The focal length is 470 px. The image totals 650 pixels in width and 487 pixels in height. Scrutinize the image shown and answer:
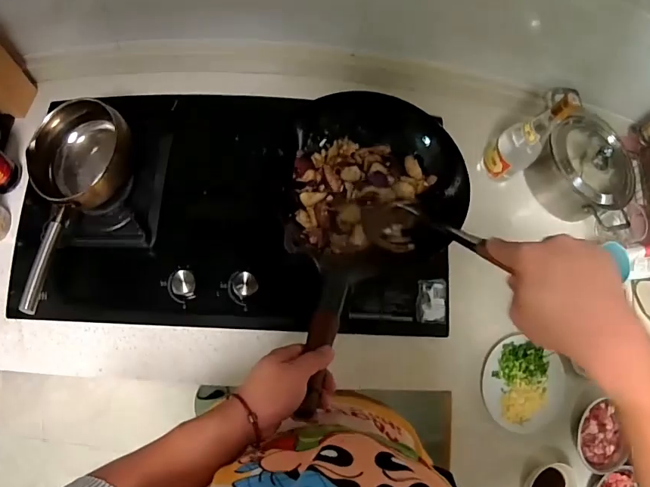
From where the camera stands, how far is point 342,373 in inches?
31.19

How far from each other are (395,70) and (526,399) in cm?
67.9

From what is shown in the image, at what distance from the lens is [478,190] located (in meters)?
0.93

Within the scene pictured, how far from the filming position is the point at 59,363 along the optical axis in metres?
0.69

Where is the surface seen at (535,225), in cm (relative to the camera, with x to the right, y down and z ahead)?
(43.5, -4.9, 91.2)

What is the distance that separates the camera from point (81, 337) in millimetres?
714

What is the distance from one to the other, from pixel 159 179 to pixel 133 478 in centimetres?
52.5

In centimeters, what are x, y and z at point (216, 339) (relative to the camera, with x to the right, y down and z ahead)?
(-17.3, 14.8, 71.4)

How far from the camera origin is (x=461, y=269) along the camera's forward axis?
807 mm

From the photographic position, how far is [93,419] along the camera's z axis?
1375 mm

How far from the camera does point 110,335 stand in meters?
0.71

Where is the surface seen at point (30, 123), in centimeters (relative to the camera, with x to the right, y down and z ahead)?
(-59.9, -27.0, 80.1)

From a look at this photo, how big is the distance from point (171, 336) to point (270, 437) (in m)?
0.33

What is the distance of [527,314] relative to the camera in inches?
13.16

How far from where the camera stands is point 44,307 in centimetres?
70.9
